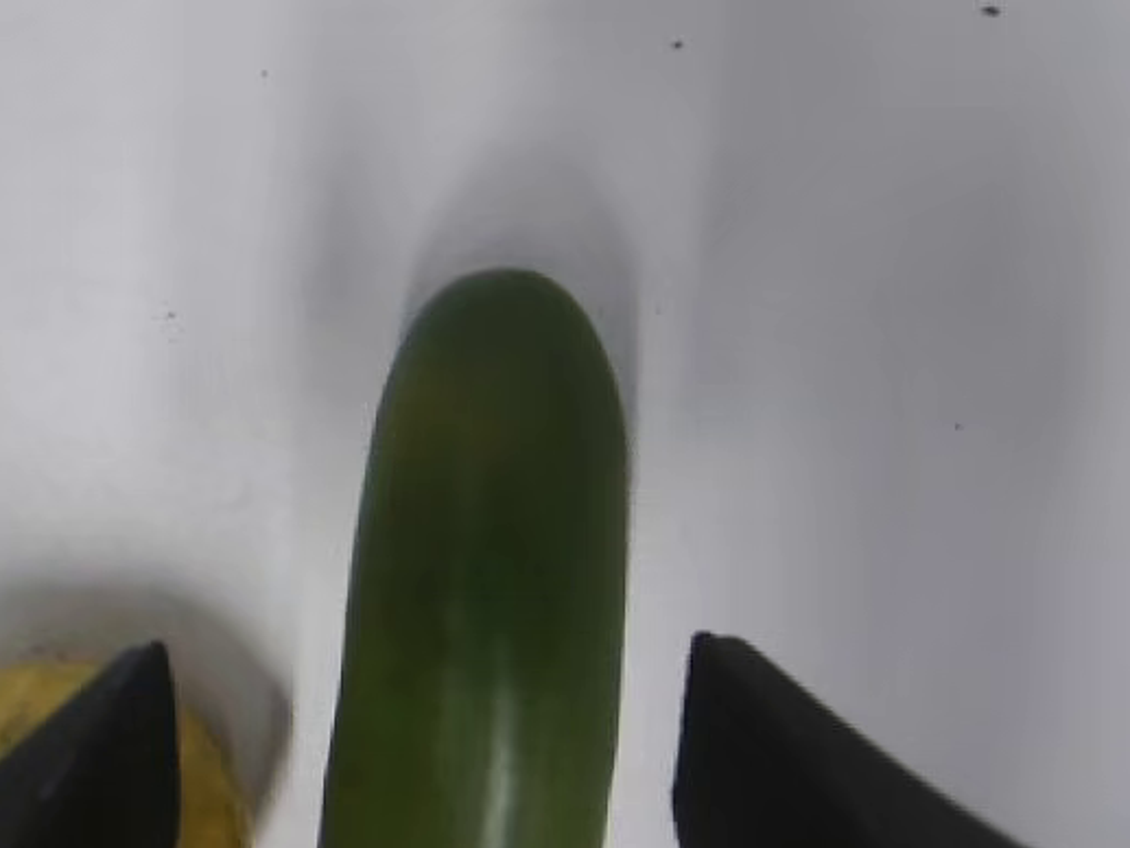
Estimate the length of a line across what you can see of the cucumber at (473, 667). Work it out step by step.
Physical span ≈ 4.0 cm
Endpoints: (343, 651), (616, 686)
Apparent span = √((616 − 343)² + (686 − 651)²) = 275 px
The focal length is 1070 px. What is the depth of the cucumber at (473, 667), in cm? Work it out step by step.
Distance from the camera = focal length × physical span / apparent span = 1070 × 4.0 / 275 = 15.6 cm
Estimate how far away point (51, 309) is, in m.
0.18
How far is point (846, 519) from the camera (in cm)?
17.5
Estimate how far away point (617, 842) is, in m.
0.19
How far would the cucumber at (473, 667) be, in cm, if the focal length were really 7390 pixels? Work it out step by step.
Distance from the camera = focal length × physical span / apparent span = 7390 × 4.0 / 275 = 107.5 cm
